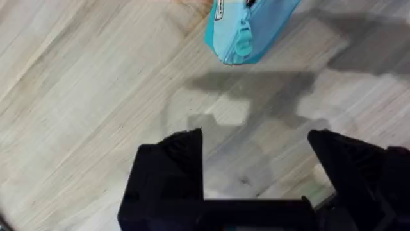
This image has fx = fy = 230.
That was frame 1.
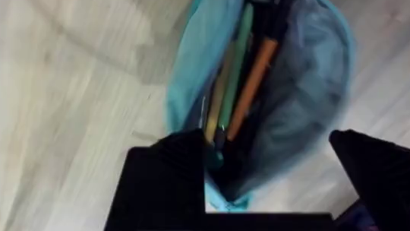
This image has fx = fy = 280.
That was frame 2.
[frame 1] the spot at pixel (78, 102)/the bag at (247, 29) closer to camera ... The bag at (247, 29)
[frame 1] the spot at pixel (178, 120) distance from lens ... 13 inches
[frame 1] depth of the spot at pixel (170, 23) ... 12 inches
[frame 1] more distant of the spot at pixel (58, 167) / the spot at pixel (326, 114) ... The spot at pixel (58, 167)
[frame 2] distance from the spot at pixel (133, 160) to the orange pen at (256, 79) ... 5 inches
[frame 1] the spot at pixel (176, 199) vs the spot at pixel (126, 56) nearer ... The spot at pixel (176, 199)
